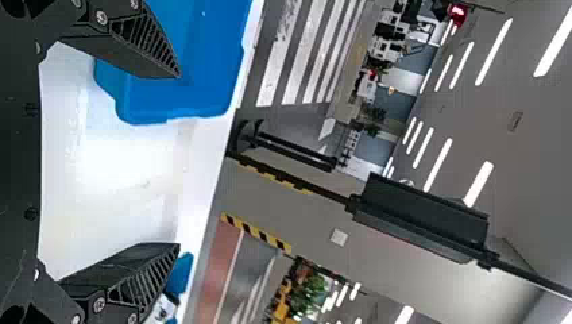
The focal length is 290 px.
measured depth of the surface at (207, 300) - 3.637 m
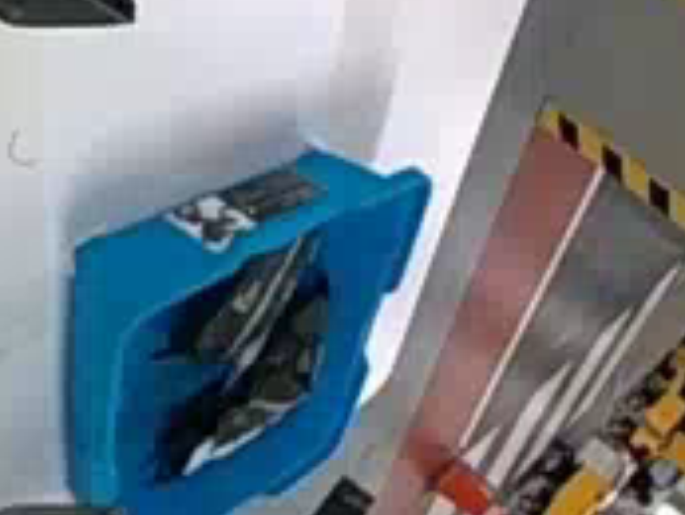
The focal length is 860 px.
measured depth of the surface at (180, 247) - 0.461 m
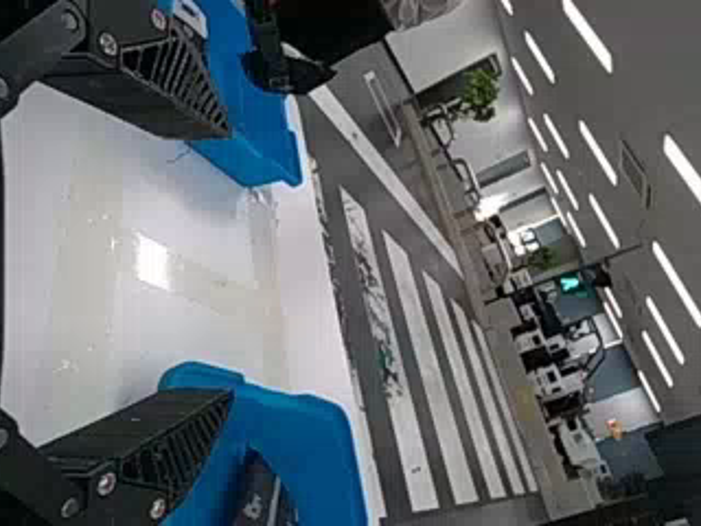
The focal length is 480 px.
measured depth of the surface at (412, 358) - 3.479 m
